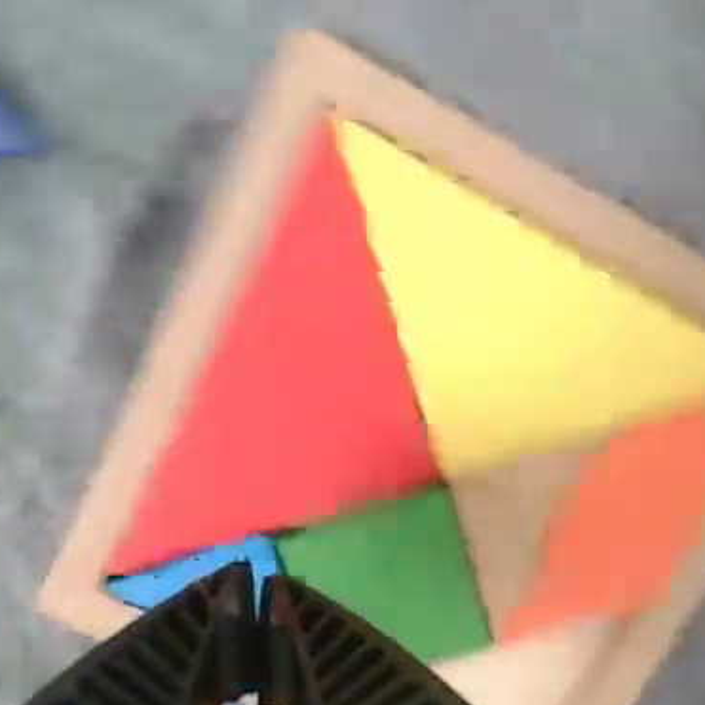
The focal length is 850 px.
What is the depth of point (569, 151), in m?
0.167
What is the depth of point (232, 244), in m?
0.158
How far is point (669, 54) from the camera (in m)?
0.165
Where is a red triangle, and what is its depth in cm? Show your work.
Pixel: (299, 430)
Edge pixels: (220, 348), (427, 446)
Apparent size = sqrt((427 - 220)**2 + (446 - 348)**2) = 229 px
Real size ~ 4.4 cm
Depth = focal length * real size / apparent size = 850 * 4.4 / 229 = 16.3 cm
